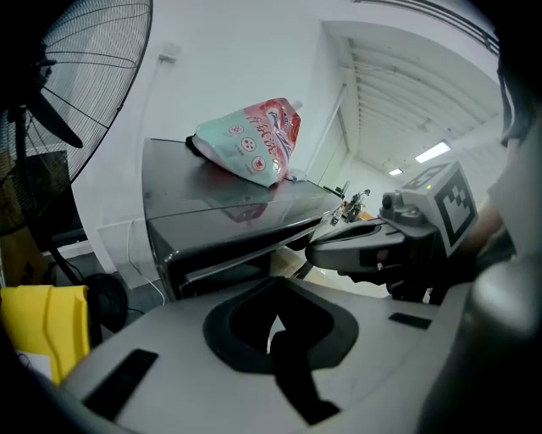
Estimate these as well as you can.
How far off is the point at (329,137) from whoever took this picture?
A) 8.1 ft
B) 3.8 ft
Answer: A)
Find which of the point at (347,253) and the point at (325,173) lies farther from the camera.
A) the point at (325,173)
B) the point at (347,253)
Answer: A)
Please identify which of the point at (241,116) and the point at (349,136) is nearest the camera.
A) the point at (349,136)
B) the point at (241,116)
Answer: B)
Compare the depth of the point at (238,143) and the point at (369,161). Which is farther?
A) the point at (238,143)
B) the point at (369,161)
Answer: B)
